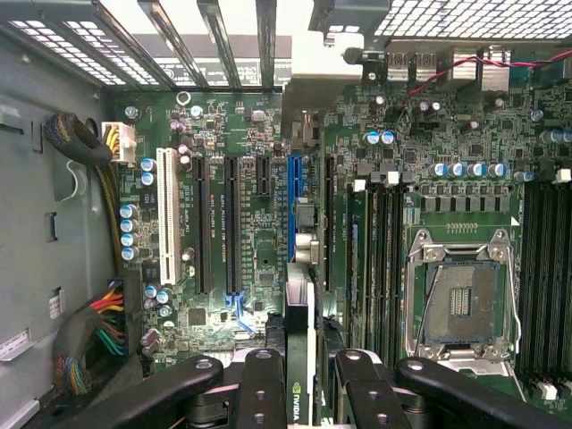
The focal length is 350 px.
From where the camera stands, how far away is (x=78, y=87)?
0.194m

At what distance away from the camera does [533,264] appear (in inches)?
9.61

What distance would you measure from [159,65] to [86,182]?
0.245 ft

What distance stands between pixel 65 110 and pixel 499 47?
0.805 ft

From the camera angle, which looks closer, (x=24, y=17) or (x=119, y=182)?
(x=24, y=17)

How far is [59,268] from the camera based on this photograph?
179 millimetres

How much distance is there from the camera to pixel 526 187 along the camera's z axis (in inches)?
9.43

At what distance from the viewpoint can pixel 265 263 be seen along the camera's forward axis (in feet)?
0.781

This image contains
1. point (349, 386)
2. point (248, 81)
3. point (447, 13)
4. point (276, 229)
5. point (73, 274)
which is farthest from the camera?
point (276, 229)

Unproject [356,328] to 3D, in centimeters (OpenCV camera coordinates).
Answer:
(4.9, 7.6, 24.2)

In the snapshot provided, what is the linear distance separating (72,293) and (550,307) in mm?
310

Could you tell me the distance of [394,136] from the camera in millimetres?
235

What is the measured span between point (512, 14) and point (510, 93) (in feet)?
0.265

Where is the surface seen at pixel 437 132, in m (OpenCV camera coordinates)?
(0.102, -0.058, 0.235)

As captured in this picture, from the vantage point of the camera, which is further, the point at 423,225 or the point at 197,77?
the point at 423,225

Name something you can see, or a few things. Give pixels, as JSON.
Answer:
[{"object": "gpu", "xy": [297, 399]}]

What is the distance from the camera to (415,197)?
238 millimetres

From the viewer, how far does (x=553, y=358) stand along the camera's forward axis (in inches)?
9.84
